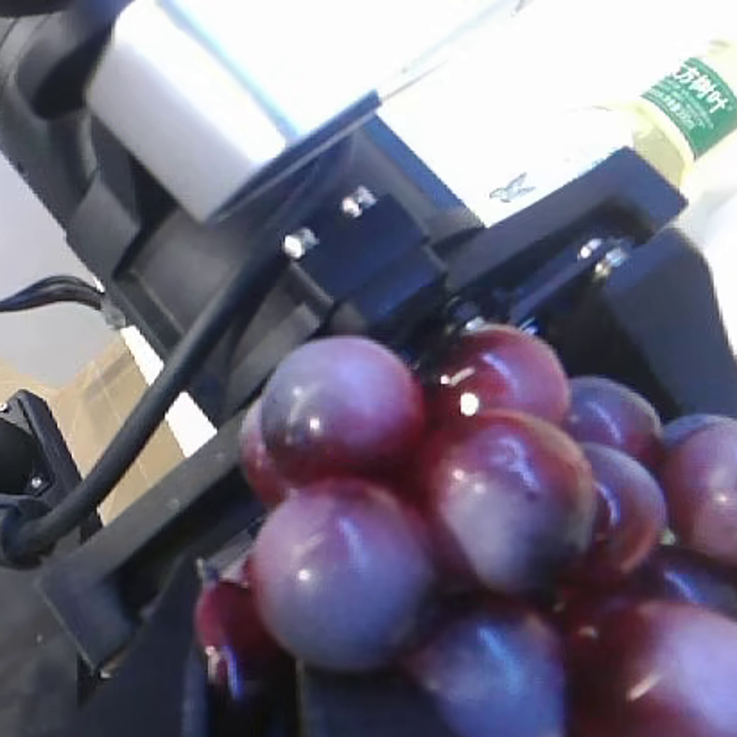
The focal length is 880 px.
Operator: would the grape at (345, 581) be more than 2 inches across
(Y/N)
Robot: N
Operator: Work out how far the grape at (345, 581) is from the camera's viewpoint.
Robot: 7.8 centimeters
